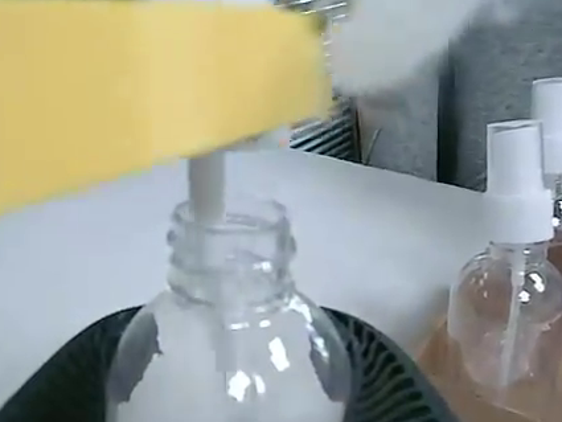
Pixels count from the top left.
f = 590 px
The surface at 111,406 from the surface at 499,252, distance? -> 15.8 cm.
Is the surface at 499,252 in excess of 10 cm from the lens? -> Yes.
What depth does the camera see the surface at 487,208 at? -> 21.1 cm.
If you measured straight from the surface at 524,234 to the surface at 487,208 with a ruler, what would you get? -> 1.5 cm.
